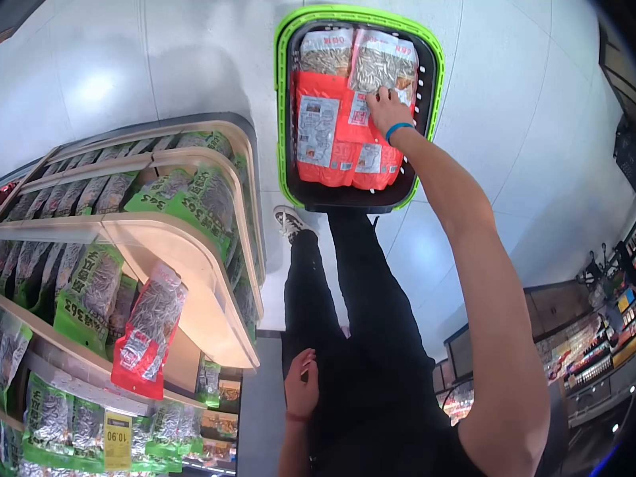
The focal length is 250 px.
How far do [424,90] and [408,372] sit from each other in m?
0.636

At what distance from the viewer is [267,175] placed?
44.80 inches

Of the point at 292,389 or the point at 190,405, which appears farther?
the point at 190,405

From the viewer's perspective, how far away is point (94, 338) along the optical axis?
1.009 ft

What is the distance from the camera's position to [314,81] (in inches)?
20.32

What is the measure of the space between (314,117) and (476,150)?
0.862 metres

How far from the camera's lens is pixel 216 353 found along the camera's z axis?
3.187ft

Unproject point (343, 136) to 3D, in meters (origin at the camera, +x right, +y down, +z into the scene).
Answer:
(0.066, -0.248, 0.564)

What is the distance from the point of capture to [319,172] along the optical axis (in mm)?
634

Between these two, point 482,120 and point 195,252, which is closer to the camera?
point 195,252

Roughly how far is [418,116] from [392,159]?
5.75 inches

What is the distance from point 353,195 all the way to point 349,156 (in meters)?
0.127

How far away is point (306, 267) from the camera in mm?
953

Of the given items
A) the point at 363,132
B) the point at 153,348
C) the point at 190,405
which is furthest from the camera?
the point at 190,405

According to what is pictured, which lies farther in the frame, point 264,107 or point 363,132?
point 264,107

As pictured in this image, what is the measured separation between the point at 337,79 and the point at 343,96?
4.4cm

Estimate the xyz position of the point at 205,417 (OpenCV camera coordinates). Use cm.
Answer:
(-103.3, 171.4, 170.1)

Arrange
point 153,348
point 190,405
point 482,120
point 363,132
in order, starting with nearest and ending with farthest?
point 153,348 < point 363,132 < point 190,405 < point 482,120

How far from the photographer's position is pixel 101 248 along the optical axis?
380mm

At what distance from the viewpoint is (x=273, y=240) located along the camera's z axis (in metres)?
1.401

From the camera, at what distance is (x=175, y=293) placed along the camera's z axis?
480 mm

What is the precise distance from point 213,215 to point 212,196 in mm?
47

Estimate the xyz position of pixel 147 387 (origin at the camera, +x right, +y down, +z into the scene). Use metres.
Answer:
(-0.355, 0.321, 0.357)
